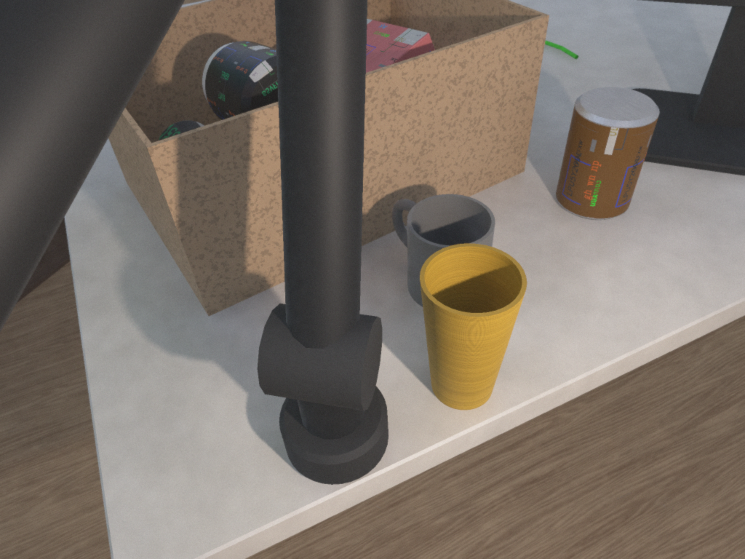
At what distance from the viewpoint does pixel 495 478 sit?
107.6 cm

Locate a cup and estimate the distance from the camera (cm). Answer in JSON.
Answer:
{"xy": [466, 335], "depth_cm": 35.4}

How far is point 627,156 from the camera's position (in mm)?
522

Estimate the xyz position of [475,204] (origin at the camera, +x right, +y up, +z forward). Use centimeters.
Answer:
(8.8, 6.4, 48.6)

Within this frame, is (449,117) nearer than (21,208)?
No

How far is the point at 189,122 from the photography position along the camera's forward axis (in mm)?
626

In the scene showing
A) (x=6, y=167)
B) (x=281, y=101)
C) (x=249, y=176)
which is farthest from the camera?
(x=249, y=176)

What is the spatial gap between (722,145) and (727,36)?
0.12 metres

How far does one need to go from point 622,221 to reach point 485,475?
66.6 cm

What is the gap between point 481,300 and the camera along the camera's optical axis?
0.41 m

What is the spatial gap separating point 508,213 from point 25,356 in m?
1.25

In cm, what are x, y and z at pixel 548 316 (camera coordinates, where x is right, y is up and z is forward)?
(15.1, -3.1, 48.7)

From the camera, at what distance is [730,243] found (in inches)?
21.36

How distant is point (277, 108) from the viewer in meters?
0.43

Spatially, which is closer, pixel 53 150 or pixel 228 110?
pixel 53 150

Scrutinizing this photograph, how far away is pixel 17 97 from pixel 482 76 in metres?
0.45

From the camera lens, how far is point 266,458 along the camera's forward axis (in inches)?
15.89

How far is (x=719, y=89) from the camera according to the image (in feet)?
2.14
